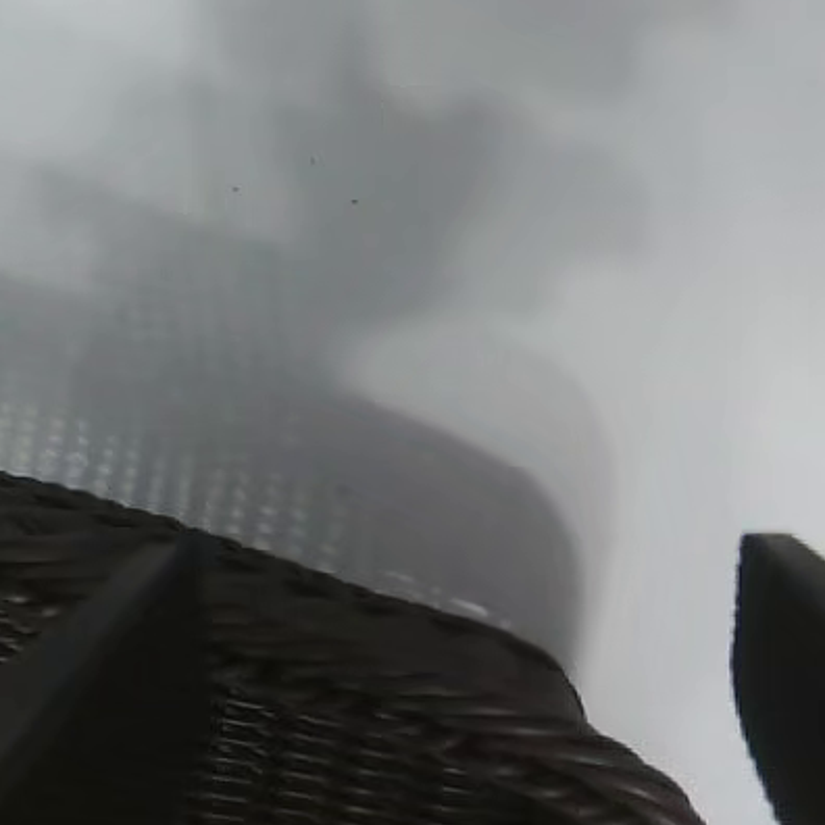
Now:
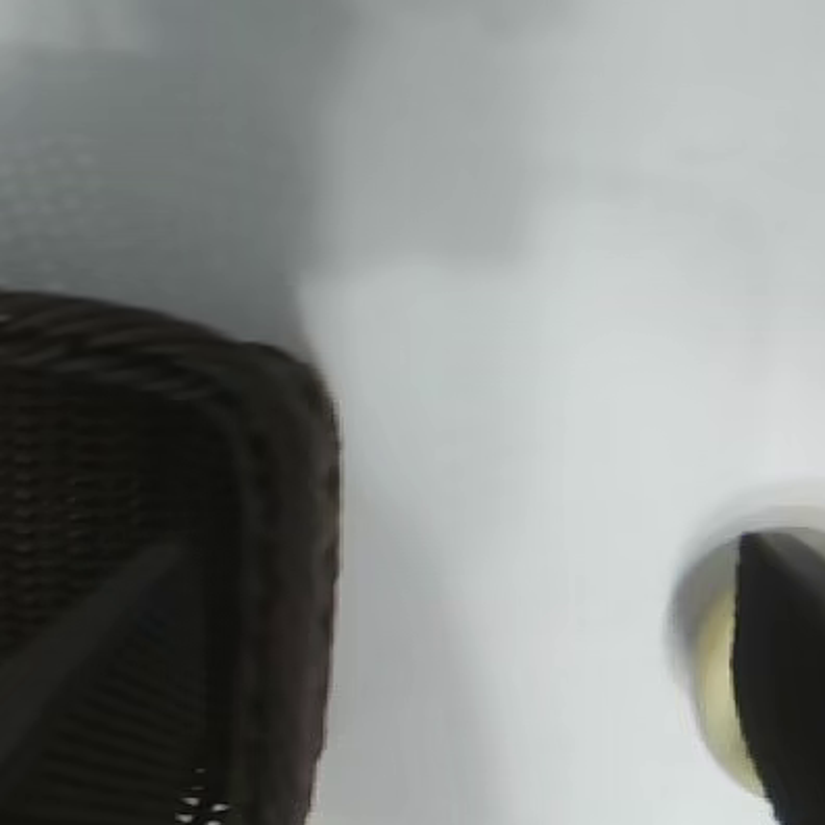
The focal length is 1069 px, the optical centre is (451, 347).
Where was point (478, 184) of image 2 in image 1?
[779, 368]
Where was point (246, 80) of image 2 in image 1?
[548, 232]
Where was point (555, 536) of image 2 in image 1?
hidden
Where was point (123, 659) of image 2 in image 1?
on the gripper
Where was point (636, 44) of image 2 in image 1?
out of view
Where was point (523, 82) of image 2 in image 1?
out of view
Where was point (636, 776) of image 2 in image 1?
out of view
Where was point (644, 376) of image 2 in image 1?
out of view
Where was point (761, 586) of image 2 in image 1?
on the gripper
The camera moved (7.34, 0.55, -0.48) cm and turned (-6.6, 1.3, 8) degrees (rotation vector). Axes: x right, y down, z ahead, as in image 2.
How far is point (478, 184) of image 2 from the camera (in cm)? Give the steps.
Same point in image 1: (779, 368)
Lens distortion: small
Corrected for the turn = (779, 368) rotated by (6.6, -1.3, -8) degrees = (746, 201)
Shift in x = 746 - 478 = 268 px
Pixels from centre = 746 - 451 = 295 px
Depth = (focal length * move right - pixels from centre * move ahead) / shift = (1069 * 7.34 - 295 * (-0.48)) / 268 = (7846.46 - (-141.6)) / 268 = 7988.06 / 268 = 29.8 cm
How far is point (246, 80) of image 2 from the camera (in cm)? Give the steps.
Same point in image 1: (548, 232)
Lens distortion: small
Corrected for the turn = (548, 232) rotated by (6.6, -1.3, -8) degrees = (499, 95)
Shift in x = 499 - 246 = 253 px
Pixels from centre = 499 - 451 = 48 px
Depth = (focal length * move right - pixels from centre * move ahead) / shift = (1069 * 7.34 - 48 * (-0.48)) / 253 = (7846.46 - (-23.04)) / 253 = 7869.5 / 253 = 31.1 cm
